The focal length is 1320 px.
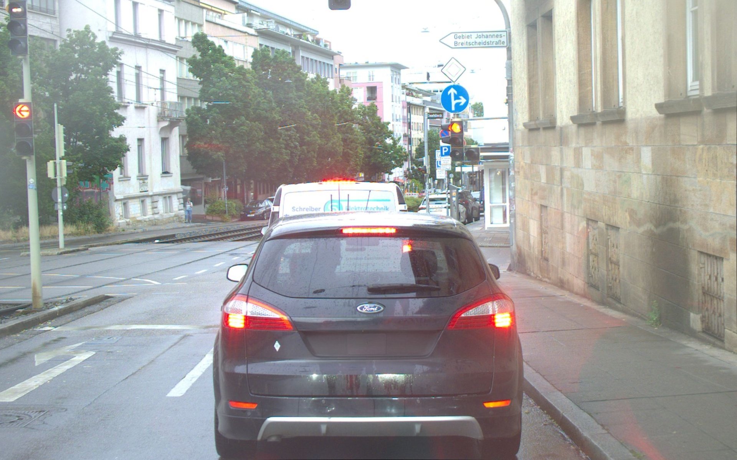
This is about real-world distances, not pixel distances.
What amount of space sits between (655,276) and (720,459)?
7903 millimetres

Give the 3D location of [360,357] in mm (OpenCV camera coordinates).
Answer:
(-30, 694, 6961)

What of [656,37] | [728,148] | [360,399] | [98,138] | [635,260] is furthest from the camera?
[98,138]

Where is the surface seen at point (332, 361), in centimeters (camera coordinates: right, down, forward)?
(-18, 72, 696)

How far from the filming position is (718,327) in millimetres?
12494

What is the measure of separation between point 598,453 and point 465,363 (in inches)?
52.8

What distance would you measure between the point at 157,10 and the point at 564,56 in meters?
60.8

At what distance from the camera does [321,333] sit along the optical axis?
22.7 feet

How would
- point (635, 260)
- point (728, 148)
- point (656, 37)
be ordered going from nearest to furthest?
point (728, 148) → point (656, 37) → point (635, 260)

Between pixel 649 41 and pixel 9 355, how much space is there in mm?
7826

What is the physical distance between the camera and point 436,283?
6.97 m

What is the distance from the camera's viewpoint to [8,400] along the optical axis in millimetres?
10462

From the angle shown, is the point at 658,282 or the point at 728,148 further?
the point at 658,282

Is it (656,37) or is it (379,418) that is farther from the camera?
(656,37)

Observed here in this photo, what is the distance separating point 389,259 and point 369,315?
0.32 metres

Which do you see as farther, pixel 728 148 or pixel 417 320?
pixel 728 148

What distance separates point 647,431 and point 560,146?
1389cm

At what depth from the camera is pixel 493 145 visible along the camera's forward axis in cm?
4323

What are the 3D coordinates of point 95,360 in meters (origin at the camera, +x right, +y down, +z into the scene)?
(-2.76, 1.37, 13.39)

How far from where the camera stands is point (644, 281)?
50.9 ft

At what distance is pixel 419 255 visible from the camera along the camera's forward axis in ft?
23.1

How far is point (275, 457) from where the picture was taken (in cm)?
718

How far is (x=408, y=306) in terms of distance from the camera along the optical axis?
6.97 meters
